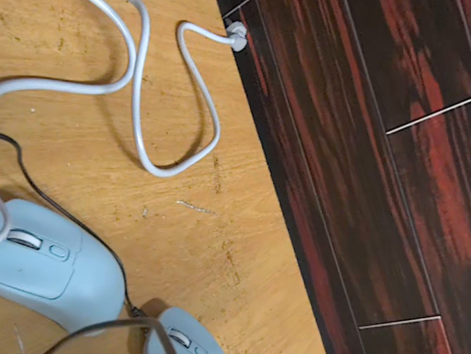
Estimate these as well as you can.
Question: Measure the light blue mouse at (51, 268) for me, longest side. Tell me briefly.
Answer: It's about 85 mm long.

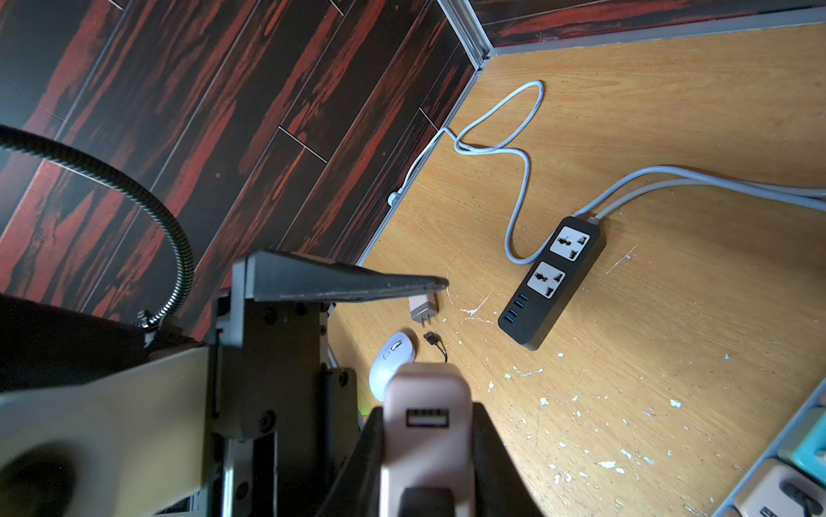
Question: Measure the black power strip for me, longest side. Tell me briefly.
Answer: It's about 157 mm long.

